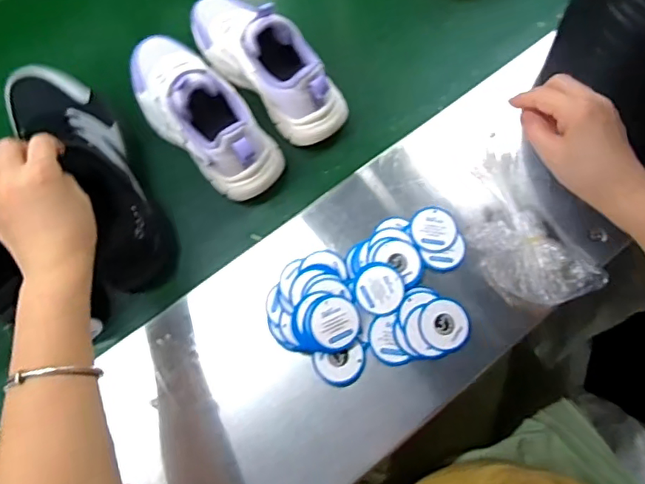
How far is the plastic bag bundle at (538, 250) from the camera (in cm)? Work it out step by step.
Opposite edges: (473, 169), (572, 300)
True span ≈ 16.5 cm
Span in the image = sqrt((572 - 473)^2 + (300 - 169)^2) = 164 px
Focal length ≈ 510 px
Depth = focal length * true span / span in the image = 510 * 16.5 / 164 = 51.3 cm
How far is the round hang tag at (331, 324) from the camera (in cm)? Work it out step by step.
Opposite edges: (333, 295), (333, 353)
True span ≈ 5.4 cm
Span in the image = 353 - 295 = 58 px
Depth = focal length * true span / span in the image = 510 * 5.4 / 58 = 47.5 cm
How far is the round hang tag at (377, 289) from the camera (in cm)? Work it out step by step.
Opposite edges: (378, 262), (378, 315)
True span ≈ 5.2 cm
Span in the image = 315 - 262 = 53 px
Depth = focal length * true span / span in the image = 510 * 5.2 / 53 = 50.0 cm
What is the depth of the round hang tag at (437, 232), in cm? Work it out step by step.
Opposite edges: (410, 231), (459, 232)
True span ≈ 5.1 cm
Span in the image = sqrt((459 - 410)^2 + (232 - 231)^2) = 49 px
Depth = focal length * true span / span in the image = 510 * 5.1 / 49 = 53.1 cm
